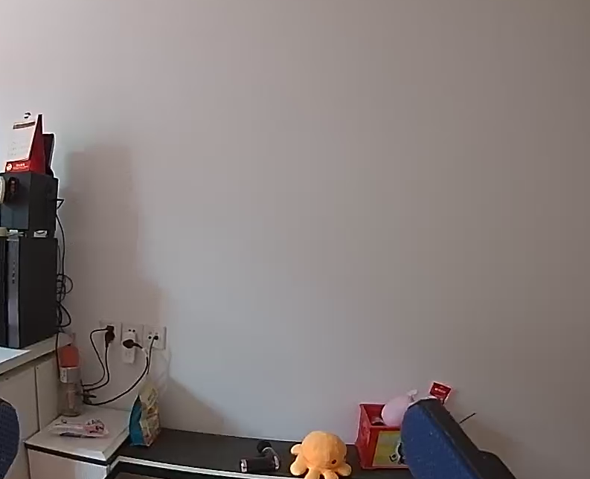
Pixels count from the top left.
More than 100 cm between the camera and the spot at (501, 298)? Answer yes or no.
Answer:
yes
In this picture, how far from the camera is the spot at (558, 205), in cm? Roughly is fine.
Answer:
about 167 cm
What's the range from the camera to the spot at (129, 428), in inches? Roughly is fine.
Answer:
about 55 in
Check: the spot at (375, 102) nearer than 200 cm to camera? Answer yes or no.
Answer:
yes
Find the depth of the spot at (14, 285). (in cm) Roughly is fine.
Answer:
about 126 cm
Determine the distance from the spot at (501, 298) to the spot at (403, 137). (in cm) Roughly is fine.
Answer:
about 71 cm
